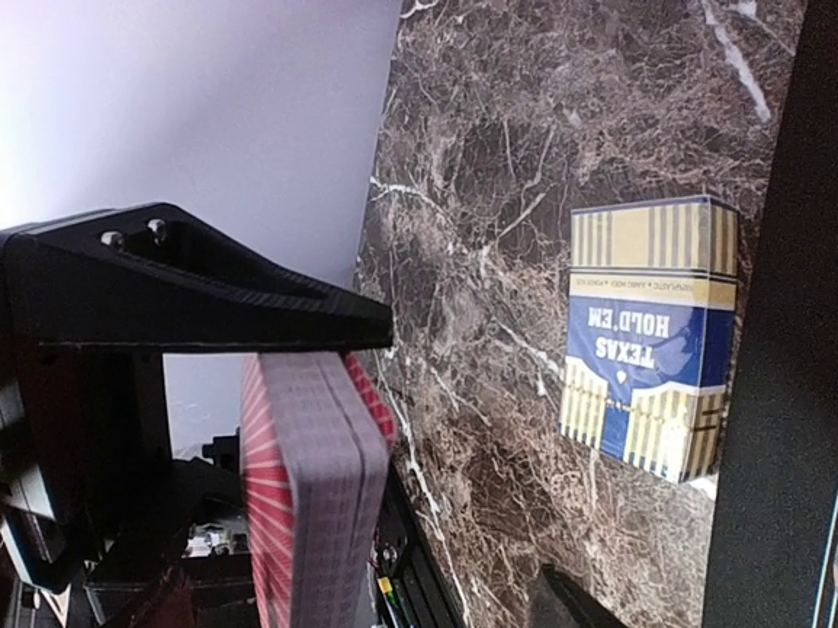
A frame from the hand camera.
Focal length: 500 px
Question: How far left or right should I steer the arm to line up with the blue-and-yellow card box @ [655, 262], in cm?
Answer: 9.5cm to the right to line up with the blue-and-yellow card box @ [655, 262].

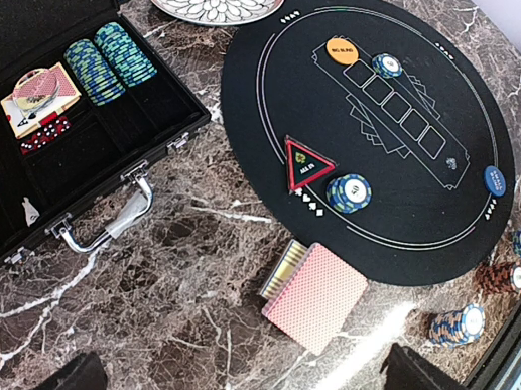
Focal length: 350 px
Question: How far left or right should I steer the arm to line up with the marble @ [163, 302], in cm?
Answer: 7.6cm to the left to line up with the marble @ [163, 302].

